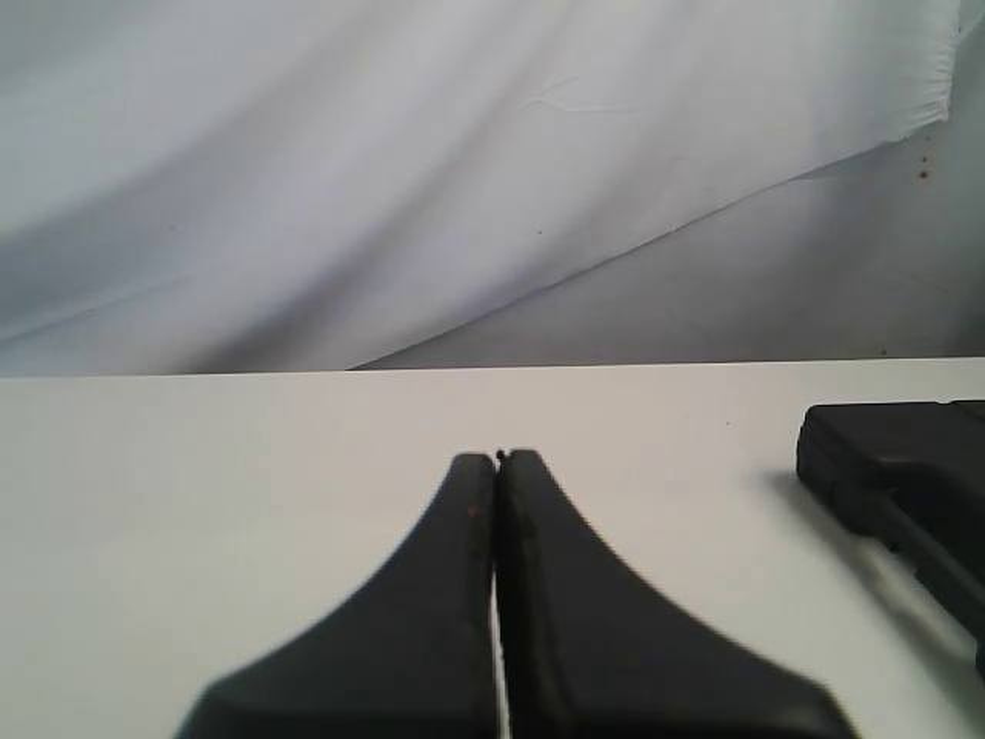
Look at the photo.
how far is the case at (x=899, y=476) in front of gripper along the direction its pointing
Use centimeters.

30.7

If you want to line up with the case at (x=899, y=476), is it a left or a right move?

right

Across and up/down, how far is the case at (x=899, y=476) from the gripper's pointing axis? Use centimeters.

right 24.8 / down 17.3

